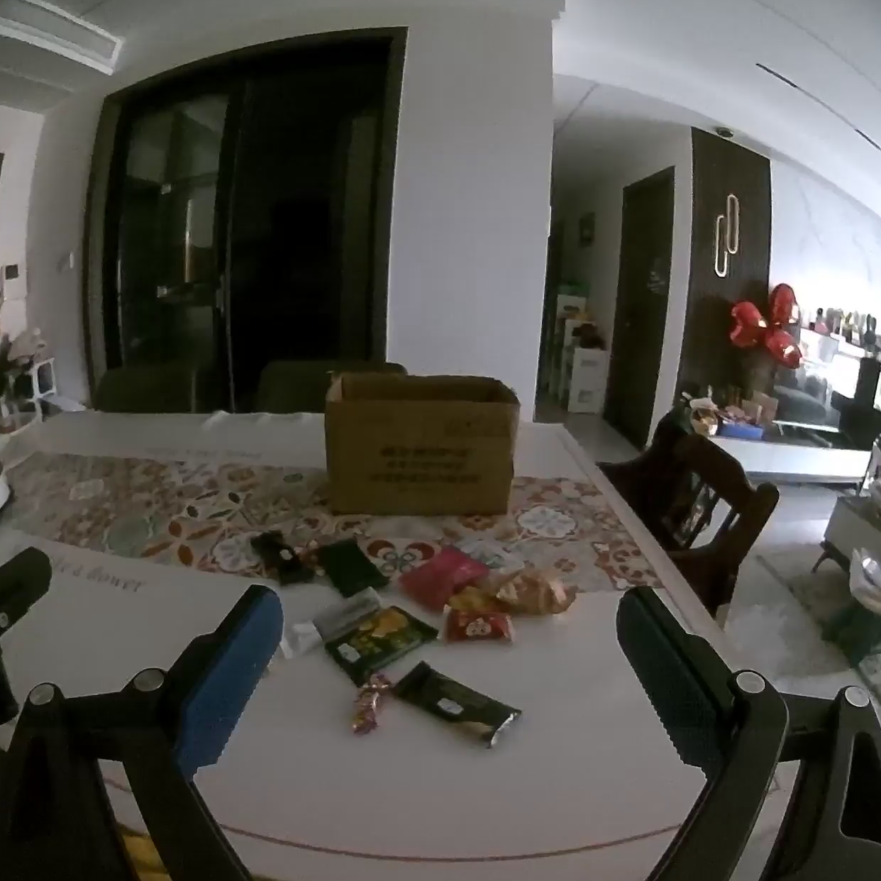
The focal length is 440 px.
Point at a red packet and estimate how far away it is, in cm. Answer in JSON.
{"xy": [449, 569], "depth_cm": 41.0}
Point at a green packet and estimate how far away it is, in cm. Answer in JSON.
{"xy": [386, 634], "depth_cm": 34.0}
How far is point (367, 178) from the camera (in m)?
1.467
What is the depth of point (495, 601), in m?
0.377
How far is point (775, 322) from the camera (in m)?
2.151
